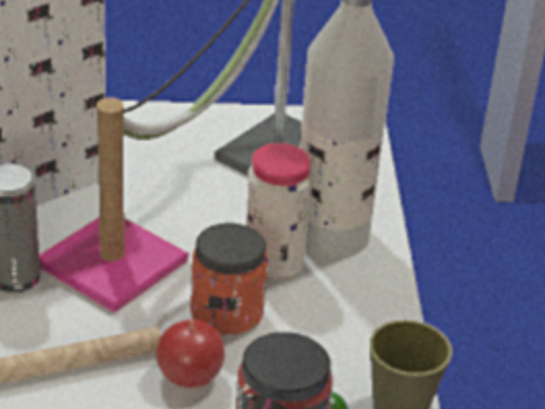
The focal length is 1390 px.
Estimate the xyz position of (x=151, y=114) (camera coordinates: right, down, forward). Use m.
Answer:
(-0.152, -0.113, 1.751)

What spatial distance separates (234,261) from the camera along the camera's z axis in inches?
53.99

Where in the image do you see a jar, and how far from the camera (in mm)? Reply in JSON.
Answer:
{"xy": [287, 399], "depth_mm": 1178}

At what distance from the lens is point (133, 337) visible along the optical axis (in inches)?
54.15

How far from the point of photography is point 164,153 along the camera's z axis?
1.682 m

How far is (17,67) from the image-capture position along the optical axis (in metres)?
1.465

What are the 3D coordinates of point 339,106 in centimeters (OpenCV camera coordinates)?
(6.8, -10.0, 142.2)

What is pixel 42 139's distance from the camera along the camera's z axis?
5.042ft

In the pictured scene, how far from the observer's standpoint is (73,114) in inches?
60.92

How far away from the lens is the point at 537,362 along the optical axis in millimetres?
2479

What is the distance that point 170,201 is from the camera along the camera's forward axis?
63.20 inches
